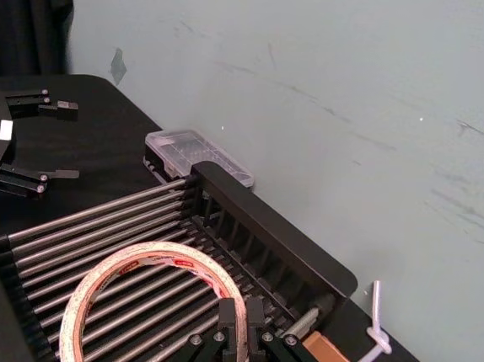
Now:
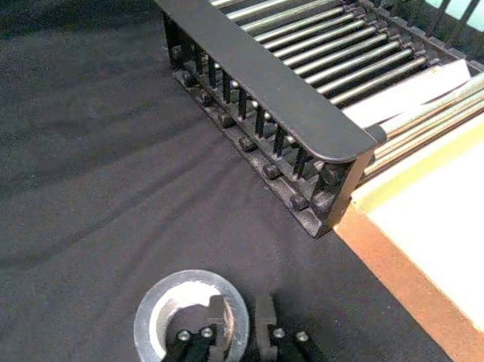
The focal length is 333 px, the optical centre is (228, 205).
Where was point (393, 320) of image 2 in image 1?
out of view
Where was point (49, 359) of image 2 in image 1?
out of view
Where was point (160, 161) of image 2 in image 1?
out of view
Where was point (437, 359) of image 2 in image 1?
out of view
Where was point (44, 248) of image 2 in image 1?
out of view
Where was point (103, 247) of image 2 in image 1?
out of view
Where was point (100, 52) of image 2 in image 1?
out of view
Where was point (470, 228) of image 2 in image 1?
out of view
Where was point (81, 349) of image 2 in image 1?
out of view
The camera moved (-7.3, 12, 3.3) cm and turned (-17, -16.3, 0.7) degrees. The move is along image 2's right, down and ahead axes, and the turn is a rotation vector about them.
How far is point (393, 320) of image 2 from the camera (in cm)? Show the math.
Match in image 1: out of view, so can't triangulate
Depth by eye ≈ 19.3 cm
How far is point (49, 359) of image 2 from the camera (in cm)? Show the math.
Match in image 1: out of view, so can't triangulate
Depth by eye ≈ 18.5 cm
